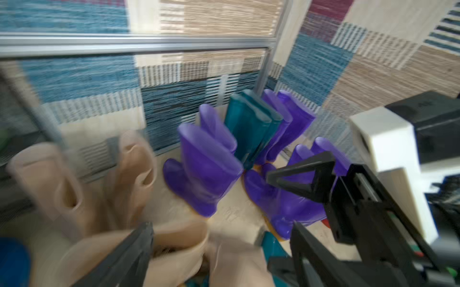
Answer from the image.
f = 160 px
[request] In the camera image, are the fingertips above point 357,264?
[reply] Yes.
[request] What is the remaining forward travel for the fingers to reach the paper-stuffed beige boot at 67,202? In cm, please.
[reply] 10.7 centimeters.
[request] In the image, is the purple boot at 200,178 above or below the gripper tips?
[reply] Above.
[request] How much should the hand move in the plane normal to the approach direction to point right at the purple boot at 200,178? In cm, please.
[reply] 5.2 centimeters to the left, 16.4 centimeters down.
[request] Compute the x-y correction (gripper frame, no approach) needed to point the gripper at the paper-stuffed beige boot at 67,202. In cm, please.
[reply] 22.4 centimeters to the left, 9.4 centimeters down.
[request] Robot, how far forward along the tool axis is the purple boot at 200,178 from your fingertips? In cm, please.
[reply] 24.1 centimeters.
